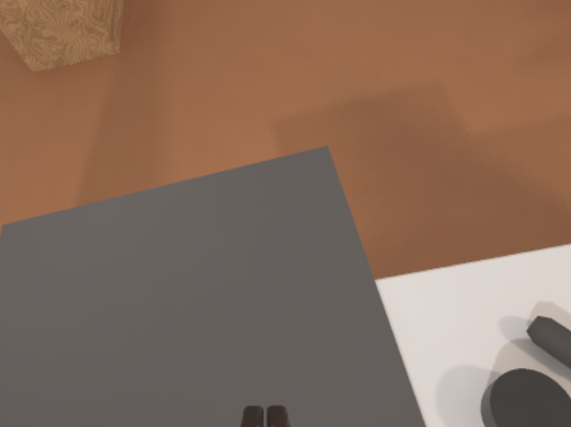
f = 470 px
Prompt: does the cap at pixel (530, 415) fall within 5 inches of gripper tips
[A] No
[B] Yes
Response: A

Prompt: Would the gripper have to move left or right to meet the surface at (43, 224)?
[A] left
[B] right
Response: A

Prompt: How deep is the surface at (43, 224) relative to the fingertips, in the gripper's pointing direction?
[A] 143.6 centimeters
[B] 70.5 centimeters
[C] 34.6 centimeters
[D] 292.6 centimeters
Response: C

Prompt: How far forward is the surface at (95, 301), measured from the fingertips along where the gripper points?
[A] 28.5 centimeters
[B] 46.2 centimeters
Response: A

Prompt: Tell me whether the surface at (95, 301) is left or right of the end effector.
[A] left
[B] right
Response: A

